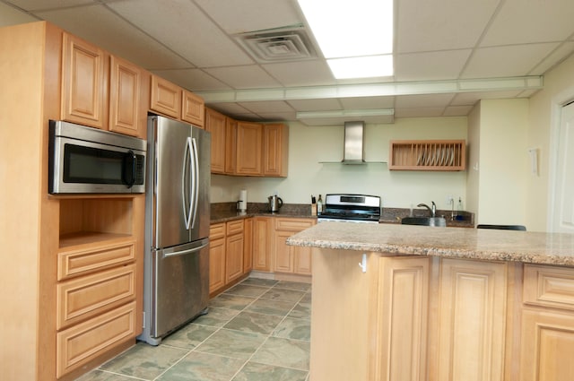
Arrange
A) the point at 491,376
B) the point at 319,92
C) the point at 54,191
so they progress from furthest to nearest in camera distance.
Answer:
1. the point at 319,92
2. the point at 54,191
3. the point at 491,376

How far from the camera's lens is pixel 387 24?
217 cm

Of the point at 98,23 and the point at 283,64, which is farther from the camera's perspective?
the point at 283,64

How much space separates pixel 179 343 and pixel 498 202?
3.39 meters

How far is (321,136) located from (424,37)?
2.63 meters

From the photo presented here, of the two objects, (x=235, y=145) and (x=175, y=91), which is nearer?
(x=175, y=91)

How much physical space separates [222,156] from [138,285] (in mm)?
2102

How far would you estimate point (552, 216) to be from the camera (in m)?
2.79

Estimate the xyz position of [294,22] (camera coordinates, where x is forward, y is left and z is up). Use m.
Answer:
(2.18, -0.05, 1.11)

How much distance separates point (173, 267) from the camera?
2693mm

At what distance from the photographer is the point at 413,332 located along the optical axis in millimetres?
1566

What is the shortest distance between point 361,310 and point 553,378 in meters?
0.87

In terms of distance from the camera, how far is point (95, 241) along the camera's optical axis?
2.18 metres

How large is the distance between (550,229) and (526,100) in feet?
4.67

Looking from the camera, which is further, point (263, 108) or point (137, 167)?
point (263, 108)

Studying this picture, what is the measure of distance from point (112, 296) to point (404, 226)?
6.73 feet

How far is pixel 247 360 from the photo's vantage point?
238cm

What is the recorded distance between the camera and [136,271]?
246cm

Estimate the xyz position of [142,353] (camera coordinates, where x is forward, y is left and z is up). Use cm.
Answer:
(242, 107, -120)

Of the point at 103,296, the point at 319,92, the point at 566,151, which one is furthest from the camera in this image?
the point at 319,92

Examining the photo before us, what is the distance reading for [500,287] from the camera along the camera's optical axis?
4.88ft

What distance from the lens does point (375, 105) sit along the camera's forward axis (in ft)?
12.8

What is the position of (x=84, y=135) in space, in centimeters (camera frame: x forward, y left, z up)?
(199, 122, 33)
